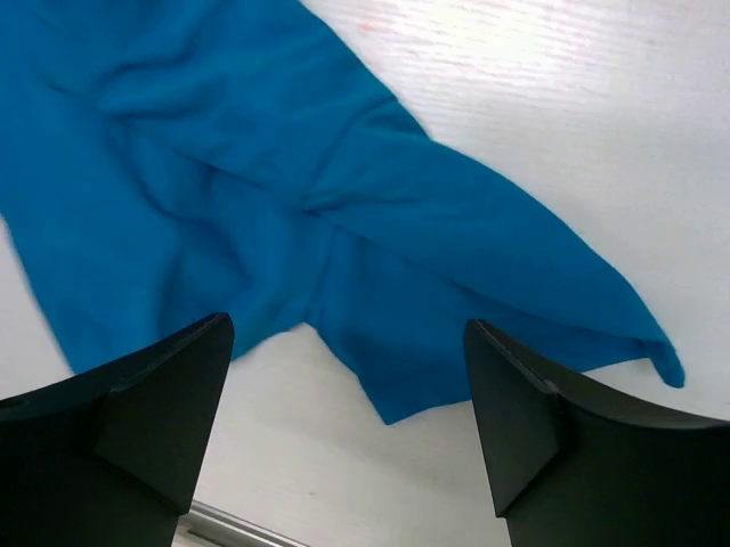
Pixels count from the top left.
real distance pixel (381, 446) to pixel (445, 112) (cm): 18.0
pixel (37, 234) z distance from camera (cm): 28.0
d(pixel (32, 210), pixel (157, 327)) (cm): 11.1
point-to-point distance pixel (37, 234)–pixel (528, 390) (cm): 31.0
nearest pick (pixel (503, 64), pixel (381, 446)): pixel (503, 64)
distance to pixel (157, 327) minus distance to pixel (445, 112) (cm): 6.6
